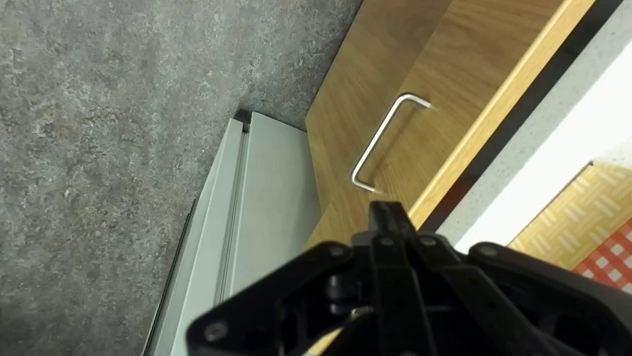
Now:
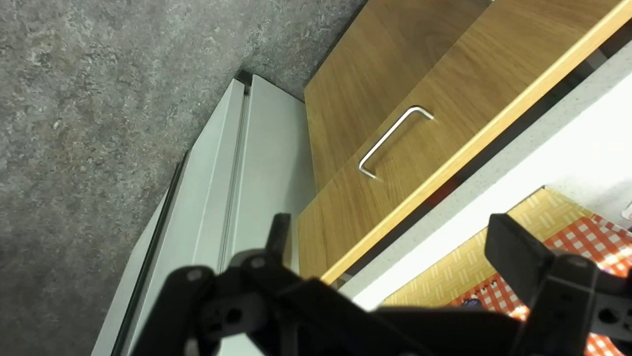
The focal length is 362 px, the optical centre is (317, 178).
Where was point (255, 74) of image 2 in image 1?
[254, 111]
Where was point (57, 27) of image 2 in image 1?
[56, 96]
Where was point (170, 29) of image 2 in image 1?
[164, 81]
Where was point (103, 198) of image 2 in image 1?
[122, 261]
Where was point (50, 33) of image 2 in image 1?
[51, 104]
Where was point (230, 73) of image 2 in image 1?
[229, 114]
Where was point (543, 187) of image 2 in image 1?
[590, 163]
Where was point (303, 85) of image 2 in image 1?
[305, 115]
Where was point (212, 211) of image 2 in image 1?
[204, 258]
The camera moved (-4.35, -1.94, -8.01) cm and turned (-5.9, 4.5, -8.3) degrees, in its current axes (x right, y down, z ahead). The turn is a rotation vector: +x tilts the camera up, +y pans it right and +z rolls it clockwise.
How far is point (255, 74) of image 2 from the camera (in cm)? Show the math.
Same point in image 1: (254, 111)
Lens distortion: small
Corrected for the turn = (254, 111) rotated by (5.9, -4.5, 8.3) degrees = (236, 59)
Disparity in x = 236 − 255 = -19 px
Pixels from centre = 236 − 317 = -81 px
Depth = (focal length × move right − pixels from centre × move ahead) ÷ disparity = (362 × (-4.35) − (-81) × (-8.01)) ÷ (-19) = (-1574.7 − 648.81) ÷ (-19) = -2223.51 ÷ (-19) = 117.0 cm
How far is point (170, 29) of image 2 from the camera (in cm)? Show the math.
Same point in image 1: (164, 81)
Lens distortion: small
Corrected for the turn = (164, 81) rotated by (5.9, -4.5, 8.3) degrees = (143, 10)
Disparity in x = 143 − 170 = -27 px
Pixels from centre = 143 − 317 = -174 px
Depth = (focal length × move right − pixels from centre × move ahead) ÷ disparity = (362 × (-4.35) − (-174) × (-8.01)) ÷ (-27) = (-1574.7 − 1393.74) ÷ (-27) = -2968.44 ÷ (-27) = 109.9 cm
